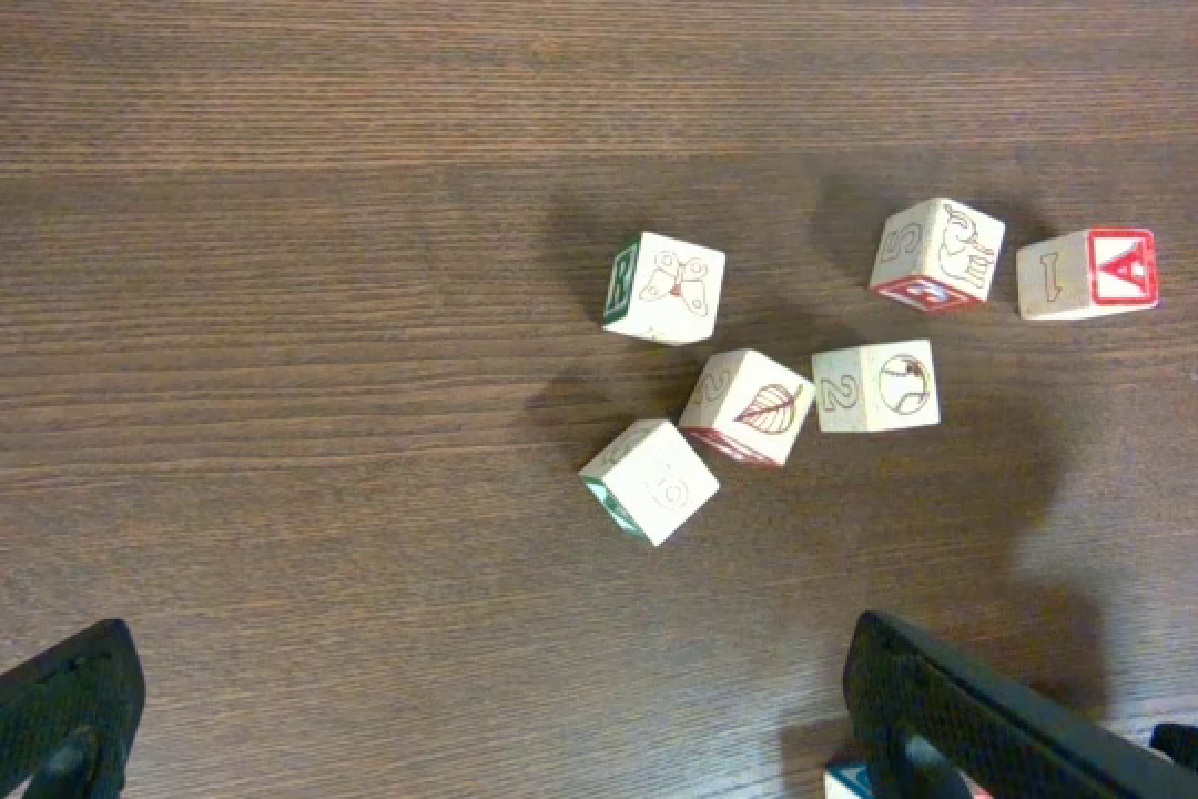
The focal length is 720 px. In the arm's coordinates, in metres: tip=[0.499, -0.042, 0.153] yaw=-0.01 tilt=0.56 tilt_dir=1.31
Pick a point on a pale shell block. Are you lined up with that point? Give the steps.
Pale shell block: at (750, 400)
Going straight down, the gripper lands at: (427, 534)
Error right in the image ≈ 0.106 m
Error up in the image ≈ 0.047 m
Image right, in the arm's axes = (cos(yaw), sin(yaw)) = (cos(-0.01), sin(-0.01)) = (1.000, -0.010)
Image up, in the arm's axes = (-sin(yaw), cos(yaw)) = (0.010, 1.000)
Move = error right × image right + error up × image up = 0.106 × (1.000, -0.010) + 0.047 × (0.010, 1.000) = (0.106, 0.046) m
New position = tip + move = (0.499, -0.042) + (0.106, 0.046) = (0.605, 0.004) m
Length of the move = √(0.106² + 0.046²) = 0.116 m
Lined up (within 0.02 m)? 0.116 ≥ 0.02, so no
